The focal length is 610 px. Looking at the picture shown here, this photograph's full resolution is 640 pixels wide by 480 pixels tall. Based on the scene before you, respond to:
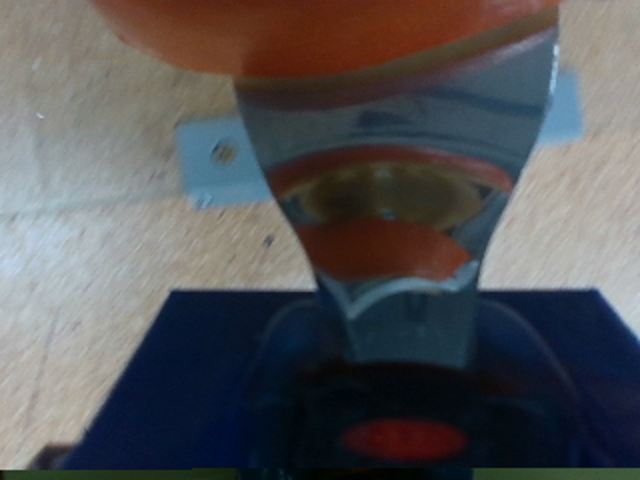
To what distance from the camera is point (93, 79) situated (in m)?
0.238

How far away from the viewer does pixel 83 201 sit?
24.0cm

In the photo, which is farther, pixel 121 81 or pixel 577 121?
pixel 121 81

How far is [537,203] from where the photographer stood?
0.266m

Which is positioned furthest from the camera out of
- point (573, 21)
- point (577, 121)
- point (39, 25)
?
point (573, 21)

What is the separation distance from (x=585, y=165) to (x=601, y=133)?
1.6 centimetres

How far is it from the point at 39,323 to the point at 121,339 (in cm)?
3.1

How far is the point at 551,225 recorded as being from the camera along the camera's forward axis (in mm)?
268

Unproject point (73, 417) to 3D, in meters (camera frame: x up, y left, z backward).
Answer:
(-0.070, 0.102, -0.243)

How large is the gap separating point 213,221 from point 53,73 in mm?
82

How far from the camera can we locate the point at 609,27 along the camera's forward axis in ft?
0.871

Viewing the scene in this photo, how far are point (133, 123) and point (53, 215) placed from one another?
1.85 inches

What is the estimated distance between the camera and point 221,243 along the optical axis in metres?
0.248

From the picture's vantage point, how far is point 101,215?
0.790 feet

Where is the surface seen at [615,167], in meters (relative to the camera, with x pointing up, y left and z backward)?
(0.031, -0.125, -0.270)

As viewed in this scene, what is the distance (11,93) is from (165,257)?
0.276 feet

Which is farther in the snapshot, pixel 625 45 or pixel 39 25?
pixel 625 45

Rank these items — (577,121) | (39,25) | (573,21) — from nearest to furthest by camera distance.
(577,121)
(39,25)
(573,21)

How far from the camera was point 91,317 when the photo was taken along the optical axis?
0.242m

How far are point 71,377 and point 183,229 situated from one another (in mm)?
73

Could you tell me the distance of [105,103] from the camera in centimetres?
23.9

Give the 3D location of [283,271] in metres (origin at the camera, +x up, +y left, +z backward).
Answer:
(-0.013, 0.020, -0.252)

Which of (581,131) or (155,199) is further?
(155,199)
